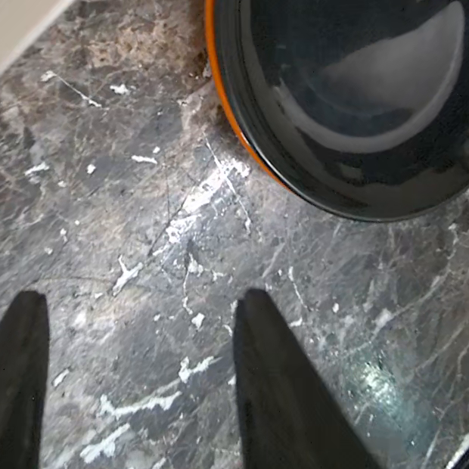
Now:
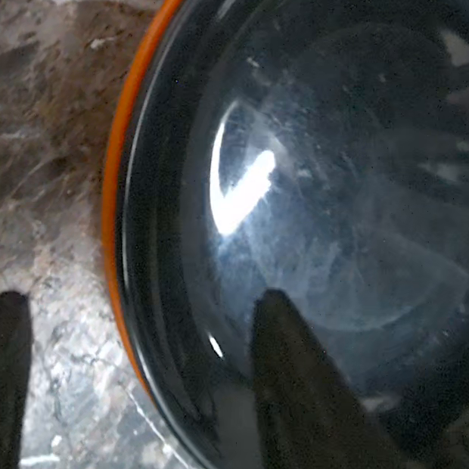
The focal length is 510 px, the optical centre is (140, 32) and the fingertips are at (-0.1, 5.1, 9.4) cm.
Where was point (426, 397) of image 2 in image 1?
[397, 162]
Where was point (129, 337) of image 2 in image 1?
[222, 73]
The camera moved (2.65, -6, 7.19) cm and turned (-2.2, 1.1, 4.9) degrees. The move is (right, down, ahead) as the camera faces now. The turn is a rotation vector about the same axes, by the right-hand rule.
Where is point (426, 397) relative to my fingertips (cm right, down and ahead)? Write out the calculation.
In image 1: (397, 162)
Lens distortion: small
Corrected for the turn = (397, 162) rotated by (2.2, -1.1, -4.9) degrees = (392, 119)
Shift in y = 119 - 397 = -278 px
Pixels from centre = 119 - 32 = 87 px
Depth = (focal length × move down - pixels from centre × move ahead) / shift = (510 × (-6) - 87 × 7.19) / (-278) = (-3060 - 625.53) / (-278) = -3685.53 / (-278) = 13.3 cm
Right of the camera ≈ 7.5 cm
Down from the camera ≈ 8.9 cm
Offset = (right, down, depth) - fingertips = (7.5, 8.9, 13.3) - (-0.1, 5.1, 9.4) = (7.6, 3.8, 3.9) cm
Between the fingers? no
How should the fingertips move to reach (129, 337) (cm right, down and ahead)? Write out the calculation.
In image 1: (222, 73)
Lens distortion: small
Corrected for the turn = (222, 73) rotated by (2.2, -1.1, -4.9) degrees = (214, 47)
Shift in y = 47 - 337 = -290 px
Pixels from centre = 47 - 32 = 15 px
Depth = (focal length × move down - pixels from centre × move ahead) / shift = (510 × (-6) - 15 × 7.19) / (-290) = (-3060 - 107.85) / (-290) = -3167.85 / (-290) = 10.9 cm
Right of the camera ≈ -0.2 cm
Down from the camera ≈ 6.1 cm
Offset = (right, down, depth) - fingertips = (-0.2, 6.1, 10.9) - (-0.1, 5.1, 9.4) = (-0.1, 1.0, 1.5) cm
Between the fingers? maybe
